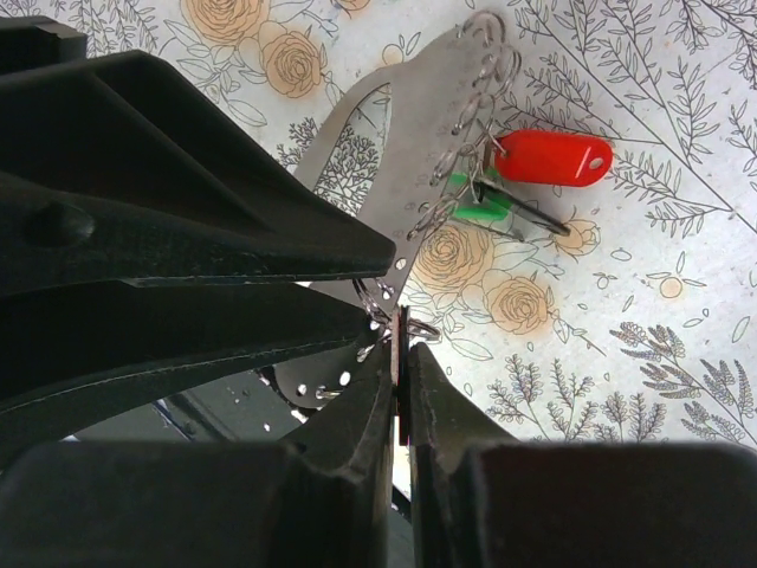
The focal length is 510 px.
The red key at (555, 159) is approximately 2.0 centimetres in width.
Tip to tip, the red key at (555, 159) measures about 4.6 centimetres.
